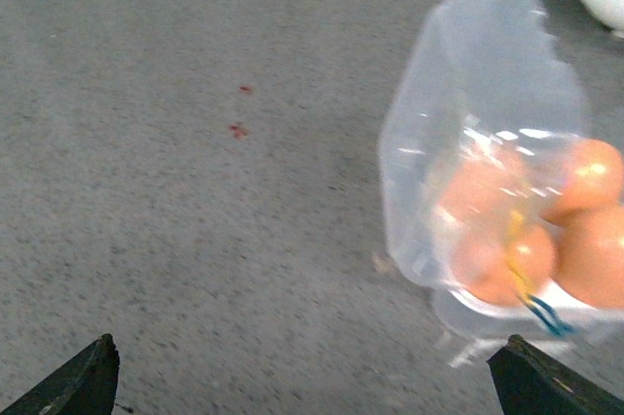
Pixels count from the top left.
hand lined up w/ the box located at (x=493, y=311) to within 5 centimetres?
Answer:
no
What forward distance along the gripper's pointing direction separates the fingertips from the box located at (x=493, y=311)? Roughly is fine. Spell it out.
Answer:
nine centimetres
